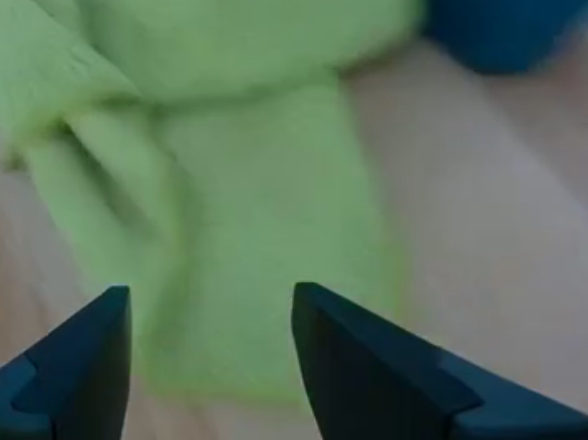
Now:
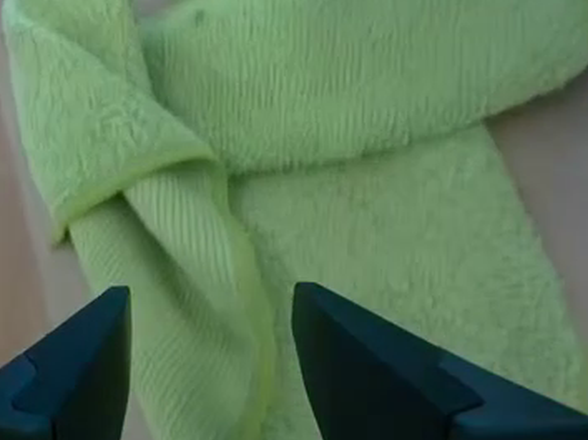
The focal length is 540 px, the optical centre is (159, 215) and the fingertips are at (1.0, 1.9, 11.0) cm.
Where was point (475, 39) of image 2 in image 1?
[334, 10]
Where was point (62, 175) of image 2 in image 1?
[14, 105]
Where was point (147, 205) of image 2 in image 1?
[87, 133]
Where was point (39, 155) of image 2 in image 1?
out of view
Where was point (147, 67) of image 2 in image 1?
[81, 16]
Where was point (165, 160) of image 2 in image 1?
[101, 96]
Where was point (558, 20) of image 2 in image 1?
out of view
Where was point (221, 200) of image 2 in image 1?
[145, 129]
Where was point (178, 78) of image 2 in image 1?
[108, 28]
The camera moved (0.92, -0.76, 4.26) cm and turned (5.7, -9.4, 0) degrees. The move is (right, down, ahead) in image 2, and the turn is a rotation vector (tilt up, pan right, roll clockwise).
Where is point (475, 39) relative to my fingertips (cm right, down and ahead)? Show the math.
In image 1: (334, 10)
Lens distortion: too large to triangulate
Estimated depth ≈ 14.2 cm
Right of the camera = (x − centre x) × depth ÷ focal length = (475 − 159) × 14.2 ÷ 540 = 8.3 cm
Down from the camera = (y − centre y) × depth ÷ focal length = (39 − 215) × 14.2 ÷ 540 = -4.6 cm
From the fingertips = (right, down, depth) − fingertips = (8.3, -4.6, 14.2) − (1.0, 1.9, 11.0) = (7.3, -6.5, 3.2) cm
If I closed now, would that point be between the fingertips? no
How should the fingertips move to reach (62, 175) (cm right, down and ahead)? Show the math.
In image 1: (14, 105)
Lens distortion: small
With the camera's turn undone = (14, 105) rotated by (-5.7, 9.4, 0) degrees = (107, 163)
Shift in x = 107 − 62 = 45 px
Pixels from centre = 107 − 159 = -52 px
Depth = (focal length × move right − pixels from centre × move ahead) ÷ shift = (540 × 0.92 − (-52) × 4.26) ÷ 45 = (496.8 − (-221.52)) ÷ 45 = 718.32 ÷ 45 = 16.0 cm
Right of the camera = (x − centre x) × depth ÷ focal length = (62 − 159) × 16.0 ÷ 540 = -2.9 cm
Down from the camera = (y − centre y) × depth ÷ focal length = (175 − 215) × 16.0 ÷ 540 = -1.2 cm
From the fingertips = (right, down, depth) − fingertips = (-2.9, -1.2, 16.0) − (1.0, 1.9, 11.0) = (-3.9, -3.1, 5.0) cm
If I closed now, would that point be between the fingertips? no
